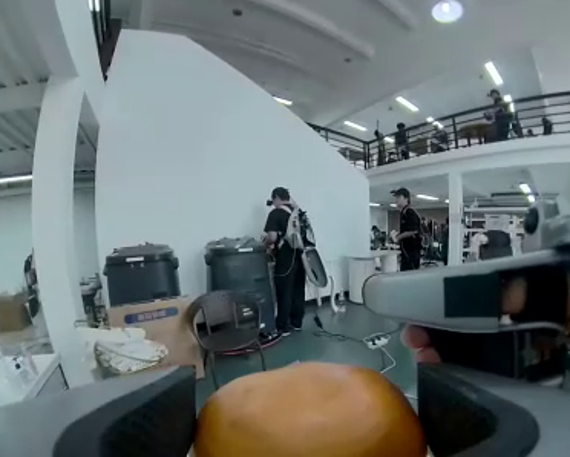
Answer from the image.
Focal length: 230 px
(1) Would point <138, 206> be farther from the viewpoint than point <298, 169>? Reply YES or NO.
Solution: NO
(2) Which one is more distant from the lens: point <316, 59> or point <377, 287>?
Solution: Point <316, 59>
(3) Which lies at the greater depth: point <331, 124> or point <293, 319>?
Solution: Point <331, 124>
(4) At what distance from the camera does point <143, 309> appear? [metres]
Solution: 1.37 metres
(5) Please give distance of point <138, 206> from point <298, 169>. [metres]
Solution: 1.94 metres
